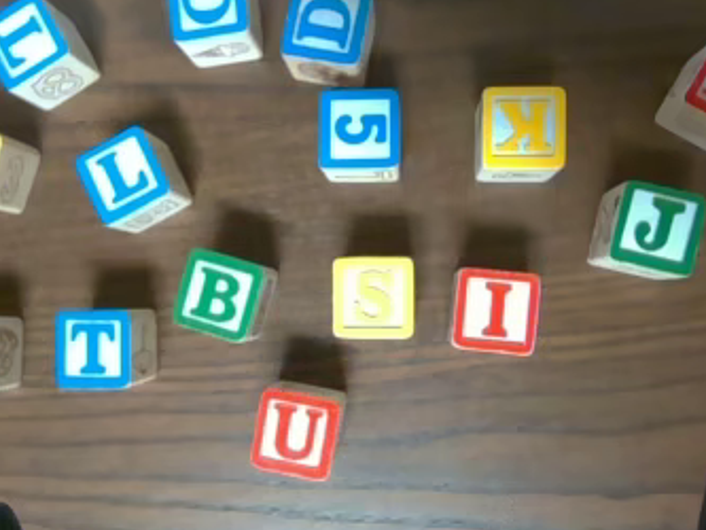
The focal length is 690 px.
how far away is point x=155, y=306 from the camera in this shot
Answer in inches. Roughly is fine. 12
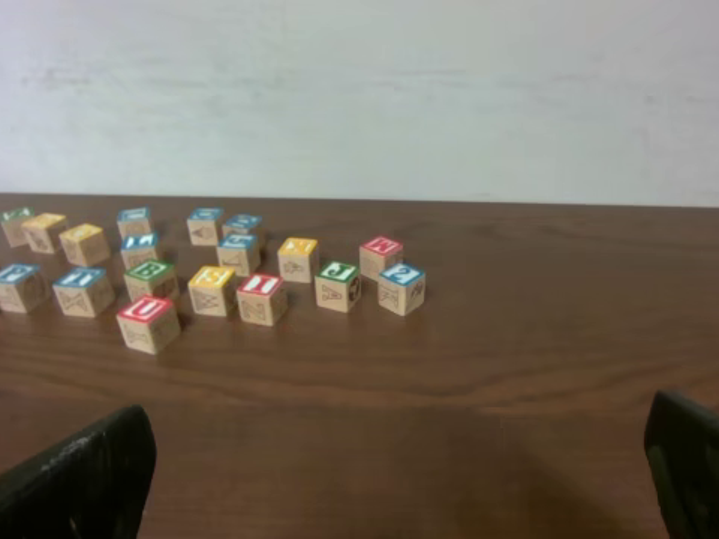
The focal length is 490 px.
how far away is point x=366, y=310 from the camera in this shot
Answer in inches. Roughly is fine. 16
